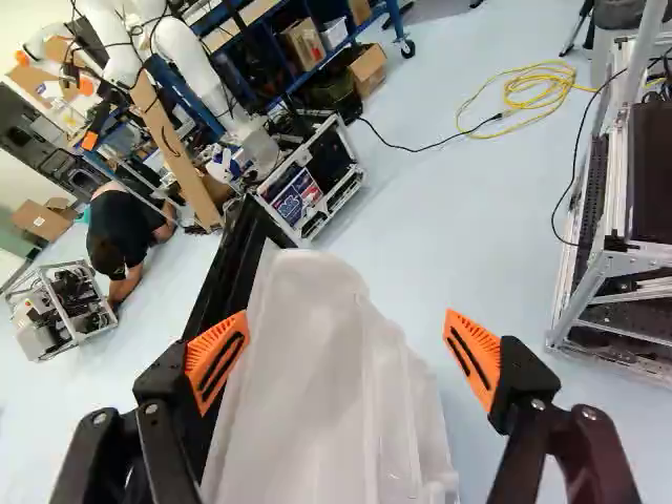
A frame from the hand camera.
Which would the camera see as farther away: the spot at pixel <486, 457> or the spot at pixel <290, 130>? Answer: spot at pixel <290, 130>
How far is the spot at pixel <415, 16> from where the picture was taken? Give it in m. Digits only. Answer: 2.71
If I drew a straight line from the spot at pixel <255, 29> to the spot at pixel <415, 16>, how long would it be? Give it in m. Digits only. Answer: 2.08
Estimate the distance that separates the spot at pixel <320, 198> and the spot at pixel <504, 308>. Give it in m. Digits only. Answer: 0.95
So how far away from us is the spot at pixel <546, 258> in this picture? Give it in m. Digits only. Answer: 0.90
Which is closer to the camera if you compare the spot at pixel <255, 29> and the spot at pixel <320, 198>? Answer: spot at pixel <320, 198>
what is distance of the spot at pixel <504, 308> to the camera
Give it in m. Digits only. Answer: 0.86
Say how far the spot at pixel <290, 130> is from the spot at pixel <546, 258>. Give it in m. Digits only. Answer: 1.23
